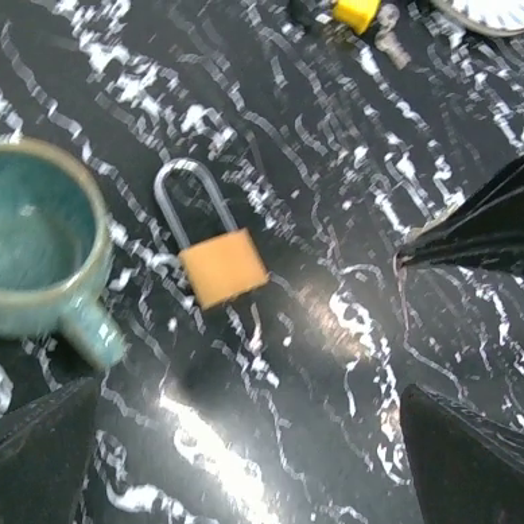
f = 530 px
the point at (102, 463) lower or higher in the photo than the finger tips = lower
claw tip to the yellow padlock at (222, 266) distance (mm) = 249
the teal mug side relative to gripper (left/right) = left
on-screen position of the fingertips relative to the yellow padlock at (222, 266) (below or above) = below
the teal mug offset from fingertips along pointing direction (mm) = 186
